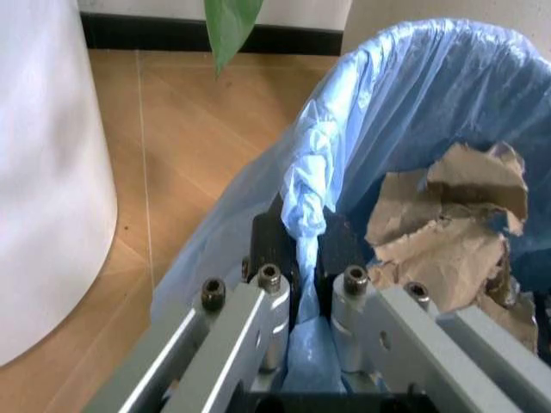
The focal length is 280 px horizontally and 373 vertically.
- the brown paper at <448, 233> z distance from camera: 201 mm.
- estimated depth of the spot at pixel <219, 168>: 582 mm.
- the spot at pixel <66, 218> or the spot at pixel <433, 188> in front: The spot at pixel <433, 188>.
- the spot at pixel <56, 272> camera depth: 340 mm.
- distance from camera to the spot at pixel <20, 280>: 301 mm.
